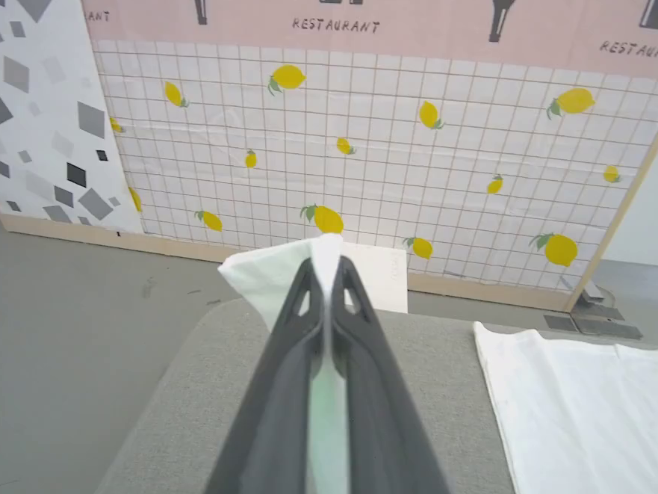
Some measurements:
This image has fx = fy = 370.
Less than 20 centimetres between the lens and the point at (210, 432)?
no
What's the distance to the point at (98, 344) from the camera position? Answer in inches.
35.4 inches
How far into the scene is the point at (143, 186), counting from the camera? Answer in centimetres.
103.4 centimetres
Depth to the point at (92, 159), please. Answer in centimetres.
99.9 centimetres
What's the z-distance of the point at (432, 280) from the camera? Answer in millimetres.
1071 millimetres
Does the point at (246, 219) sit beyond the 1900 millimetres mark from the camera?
no
